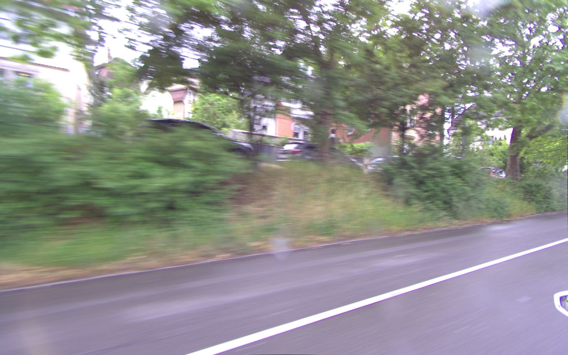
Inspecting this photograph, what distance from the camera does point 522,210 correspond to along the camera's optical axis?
1475 cm

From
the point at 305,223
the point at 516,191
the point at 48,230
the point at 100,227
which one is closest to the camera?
the point at 48,230

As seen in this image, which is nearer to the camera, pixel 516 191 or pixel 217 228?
pixel 217 228

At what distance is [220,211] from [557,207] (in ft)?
67.8

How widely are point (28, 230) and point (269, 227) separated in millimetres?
4644

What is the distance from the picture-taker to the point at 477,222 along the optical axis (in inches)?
459

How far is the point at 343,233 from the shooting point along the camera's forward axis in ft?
26.7

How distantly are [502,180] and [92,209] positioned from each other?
20521mm

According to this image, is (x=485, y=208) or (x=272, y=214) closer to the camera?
(x=272, y=214)

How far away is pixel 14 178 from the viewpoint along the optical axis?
4676 mm

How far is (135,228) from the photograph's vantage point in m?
5.76

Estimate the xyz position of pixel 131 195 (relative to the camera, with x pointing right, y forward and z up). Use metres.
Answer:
(-3.29, 6.21, -0.32)

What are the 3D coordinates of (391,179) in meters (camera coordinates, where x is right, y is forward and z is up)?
(3.89, 10.75, 0.01)

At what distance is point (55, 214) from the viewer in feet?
17.7

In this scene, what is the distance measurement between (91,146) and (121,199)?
262cm

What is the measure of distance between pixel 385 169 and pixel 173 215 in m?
8.83

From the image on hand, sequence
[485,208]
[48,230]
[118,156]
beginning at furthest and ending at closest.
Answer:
[485,208]
[118,156]
[48,230]

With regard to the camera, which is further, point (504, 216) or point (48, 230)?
point (504, 216)

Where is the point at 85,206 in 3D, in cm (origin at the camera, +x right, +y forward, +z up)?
(-436, 631, -55)

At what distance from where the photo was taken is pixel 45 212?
5.32 meters

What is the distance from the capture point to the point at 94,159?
5939 mm

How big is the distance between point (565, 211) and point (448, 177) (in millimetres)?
10804

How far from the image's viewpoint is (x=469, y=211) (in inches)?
471
